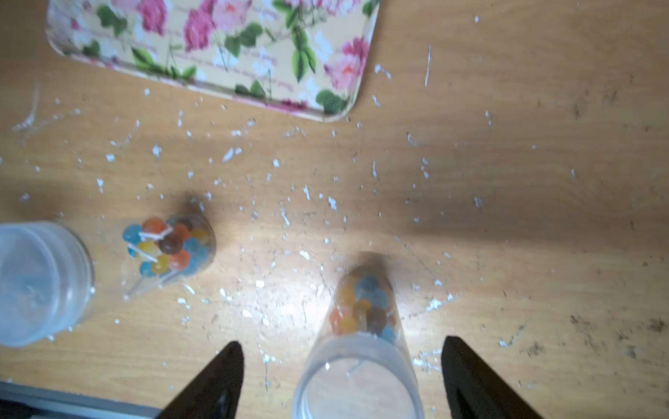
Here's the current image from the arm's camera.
the point at <284, 304> depth (m): 0.226
the point at <382, 143> z-depth (m): 0.212
proximity winner the point at <479, 378> vs the point at <98, 25>: point at <479, 378>
front-most of the point at <396, 66>, the point at <147, 340>: point at <396, 66>
